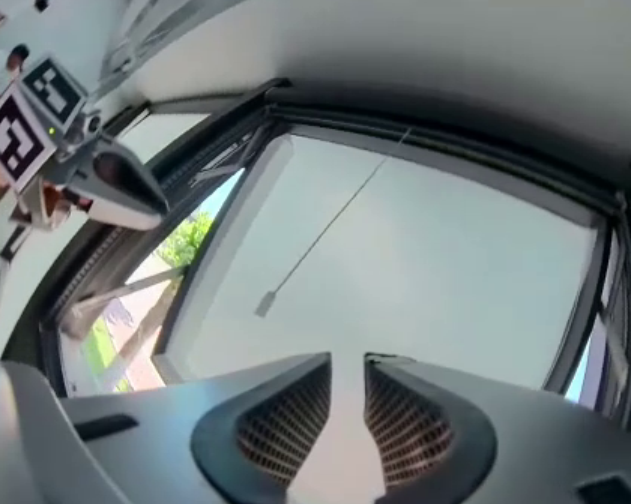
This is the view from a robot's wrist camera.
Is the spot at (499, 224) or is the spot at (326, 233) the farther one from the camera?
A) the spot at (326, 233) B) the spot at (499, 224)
A
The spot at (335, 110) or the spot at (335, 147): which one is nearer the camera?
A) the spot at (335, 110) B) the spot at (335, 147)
A
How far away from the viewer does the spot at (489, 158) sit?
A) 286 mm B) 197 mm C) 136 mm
A
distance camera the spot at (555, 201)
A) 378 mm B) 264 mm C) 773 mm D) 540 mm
B
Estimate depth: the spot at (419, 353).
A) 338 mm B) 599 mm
A
